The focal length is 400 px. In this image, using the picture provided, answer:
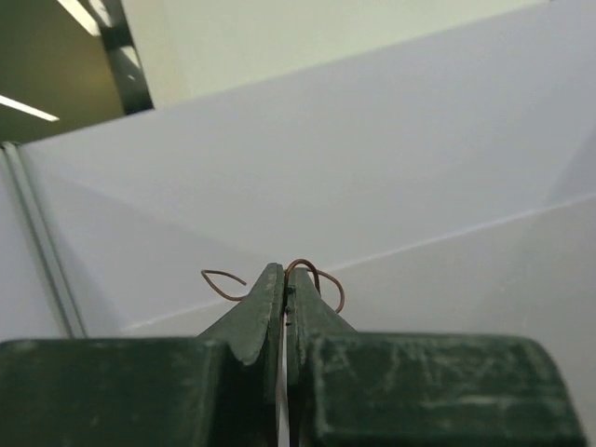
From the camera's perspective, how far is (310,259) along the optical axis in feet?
2.354

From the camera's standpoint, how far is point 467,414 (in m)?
0.031

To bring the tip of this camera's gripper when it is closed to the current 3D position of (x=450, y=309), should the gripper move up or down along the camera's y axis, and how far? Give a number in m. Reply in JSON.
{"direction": "down", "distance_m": 0.140}

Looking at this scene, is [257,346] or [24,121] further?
[24,121]

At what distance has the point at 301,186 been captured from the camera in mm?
700

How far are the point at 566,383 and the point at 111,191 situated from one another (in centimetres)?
91.8

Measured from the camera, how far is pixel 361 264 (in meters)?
0.724

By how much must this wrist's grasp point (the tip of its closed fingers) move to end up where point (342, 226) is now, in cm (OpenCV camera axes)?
(8.3, -1.3, 56.5)

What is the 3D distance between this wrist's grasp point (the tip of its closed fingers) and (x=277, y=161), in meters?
0.558

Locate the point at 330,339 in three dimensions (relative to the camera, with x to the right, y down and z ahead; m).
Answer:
(0.003, 0.010, 0.036)

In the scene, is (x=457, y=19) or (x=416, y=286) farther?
(x=457, y=19)

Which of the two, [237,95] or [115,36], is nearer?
[237,95]

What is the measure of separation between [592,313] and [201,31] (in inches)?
36.04

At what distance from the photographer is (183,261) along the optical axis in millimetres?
700

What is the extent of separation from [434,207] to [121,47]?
2.237 feet

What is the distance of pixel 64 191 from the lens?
67.0 cm

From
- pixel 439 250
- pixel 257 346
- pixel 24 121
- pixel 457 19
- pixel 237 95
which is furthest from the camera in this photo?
pixel 24 121

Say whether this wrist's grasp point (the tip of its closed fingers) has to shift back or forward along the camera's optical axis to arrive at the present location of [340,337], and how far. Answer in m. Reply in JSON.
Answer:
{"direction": "back", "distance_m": 0.114}

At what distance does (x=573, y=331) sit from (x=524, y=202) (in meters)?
0.272

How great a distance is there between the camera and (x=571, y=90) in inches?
28.17

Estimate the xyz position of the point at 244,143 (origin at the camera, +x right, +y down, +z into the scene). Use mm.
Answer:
(-91, -135, 685)

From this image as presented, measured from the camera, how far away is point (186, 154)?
67.9cm

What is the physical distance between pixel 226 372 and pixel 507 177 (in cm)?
78.9

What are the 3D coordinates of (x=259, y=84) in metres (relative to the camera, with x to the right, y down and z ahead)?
(-0.065, -0.234, 0.676)

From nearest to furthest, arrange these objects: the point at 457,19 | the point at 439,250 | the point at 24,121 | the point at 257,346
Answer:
the point at 257,346, the point at 439,250, the point at 457,19, the point at 24,121

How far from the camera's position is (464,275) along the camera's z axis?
0.740 metres

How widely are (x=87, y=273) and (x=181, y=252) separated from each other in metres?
0.167
